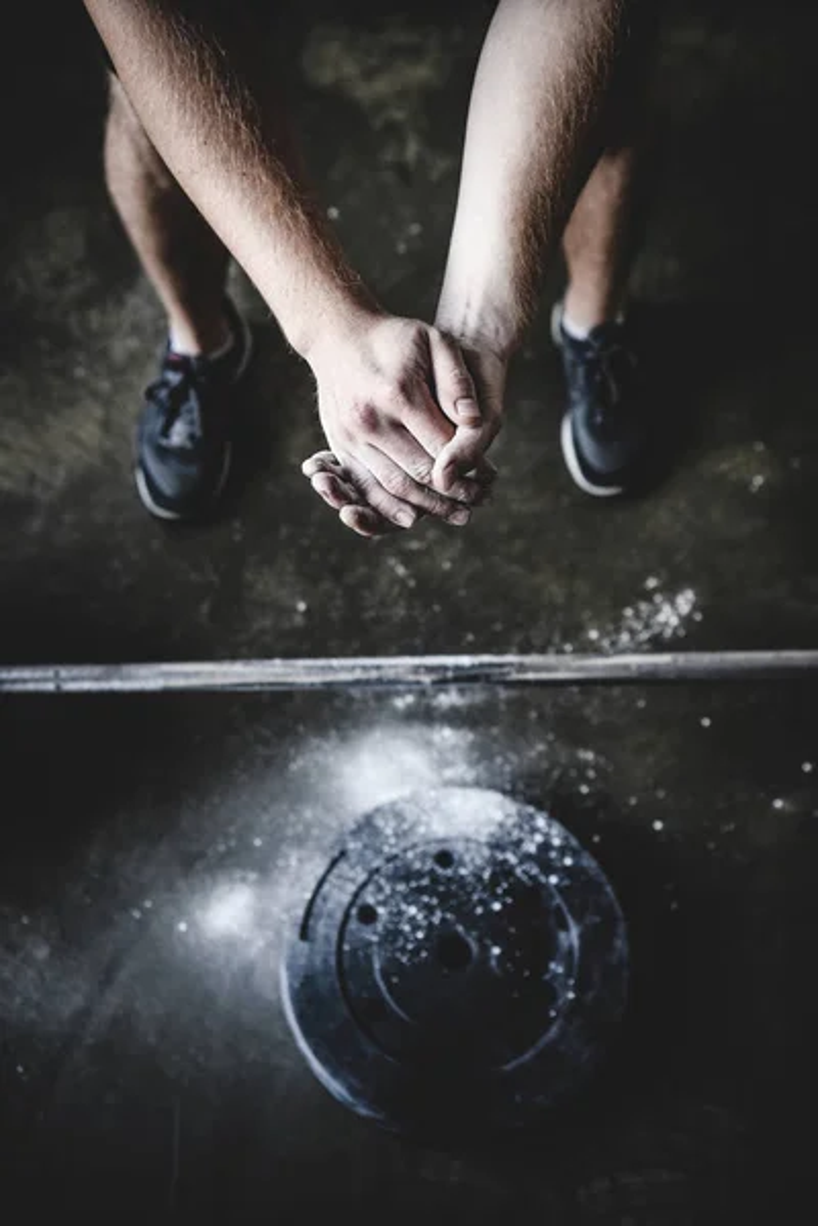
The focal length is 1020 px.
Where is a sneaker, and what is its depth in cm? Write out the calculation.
Pixel: (191, 428)
Opposite edges: (162, 517), (228, 299)
Apparent size = √((228 - 162)² + (517 - 299)²) = 228 px
Real size ≈ 28.8 cm
Depth = focal length × real size / apparent size = 1020 × 28.8 / 228 = 128.8 cm
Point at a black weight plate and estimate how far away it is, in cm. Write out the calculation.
Pixel: (455, 965)
Opposite edges: (352, 1108), (557, 822)
Apparent size = √((557 - 352)² + (1108 - 822)²) = 352 px
Real size ≈ 34.3 cm
Depth = focal length × real size / apparent size = 1020 × 34.3 / 352 = 99.4 cm
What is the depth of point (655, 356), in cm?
134.3
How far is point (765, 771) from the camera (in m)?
1.114
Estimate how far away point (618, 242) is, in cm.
115.6
